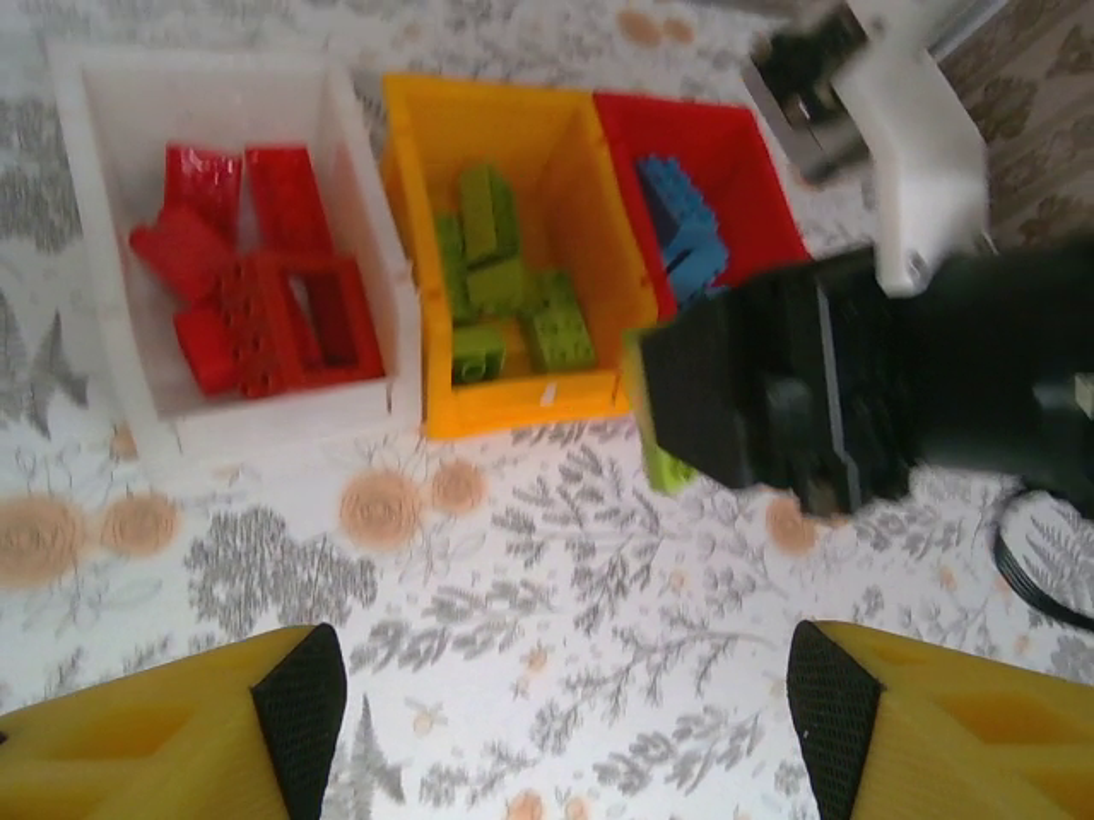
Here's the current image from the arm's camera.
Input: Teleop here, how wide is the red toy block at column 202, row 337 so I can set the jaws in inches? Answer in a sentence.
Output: To grasp the red toy block at column 202, row 337, the gripper must open about 0.8 inches.
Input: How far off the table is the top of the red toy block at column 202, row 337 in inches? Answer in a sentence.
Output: Measured up from the table, the highest point of the red toy block at column 202, row 337 is at 1.3 inches.
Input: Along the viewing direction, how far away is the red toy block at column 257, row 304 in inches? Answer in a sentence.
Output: The distance between the lens and the red toy block at column 257, row 304 is 11.2 inches.
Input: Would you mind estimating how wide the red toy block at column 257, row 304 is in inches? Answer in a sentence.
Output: The red toy block at column 257, row 304 measures 2.4 inches across.
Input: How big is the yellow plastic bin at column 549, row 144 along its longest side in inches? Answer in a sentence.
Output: The estimate for the length of the yellow plastic bin at column 549, row 144 is 7.2 inches.
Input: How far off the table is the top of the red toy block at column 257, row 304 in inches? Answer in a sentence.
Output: The top of the red toy block at column 257, row 304 is 2.6 inches above the table.
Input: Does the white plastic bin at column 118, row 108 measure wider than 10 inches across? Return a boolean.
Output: False
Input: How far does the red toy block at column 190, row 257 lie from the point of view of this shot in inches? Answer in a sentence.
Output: The red toy block at column 190, row 257 lies at roughly 11.9 inches from the camera.
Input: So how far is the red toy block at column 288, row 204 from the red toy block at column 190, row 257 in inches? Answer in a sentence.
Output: The distance of the red toy block at column 288, row 204 from the red toy block at column 190, row 257 is about 2.5 inches.
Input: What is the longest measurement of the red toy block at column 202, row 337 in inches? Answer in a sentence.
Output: At full length, the red toy block at column 202, row 337 measures close to 1.6 inches.
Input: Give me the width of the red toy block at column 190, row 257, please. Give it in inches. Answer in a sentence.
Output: The red toy block at column 190, row 257 has a width of 1.6 inches.
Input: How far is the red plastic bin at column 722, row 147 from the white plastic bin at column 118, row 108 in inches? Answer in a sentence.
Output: The Euclidean distance from the red plastic bin at column 722, row 147 to the white plastic bin at column 118, row 108 measures 13.4 inches.
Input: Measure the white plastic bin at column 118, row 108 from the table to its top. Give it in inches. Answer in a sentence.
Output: In this pose, the height of the white plastic bin at column 118, row 108 is 3.1 inches.
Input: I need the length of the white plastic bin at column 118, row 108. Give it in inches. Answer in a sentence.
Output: The length of the white plastic bin at column 118, row 108 is about 7.1 inches.
